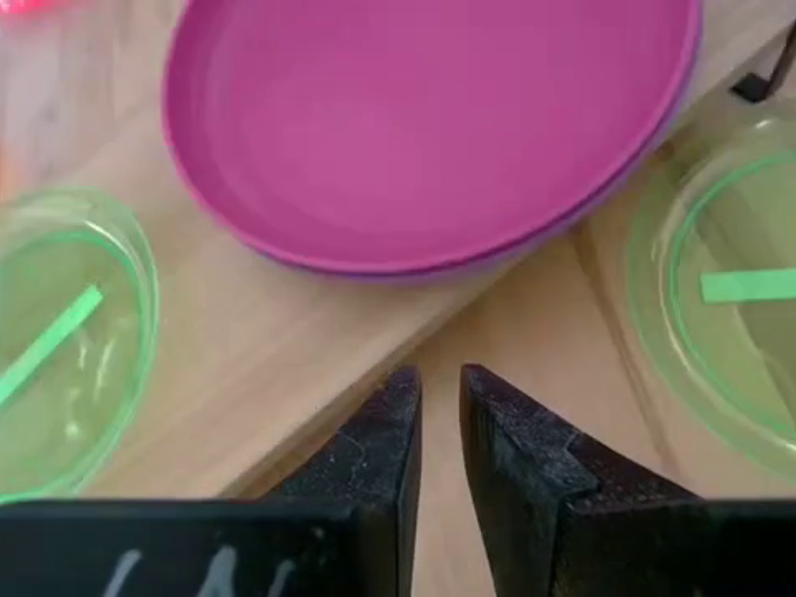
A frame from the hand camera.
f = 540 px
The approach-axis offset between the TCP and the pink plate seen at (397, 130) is 12.0 centimetres.
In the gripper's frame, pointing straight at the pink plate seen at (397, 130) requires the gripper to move up.
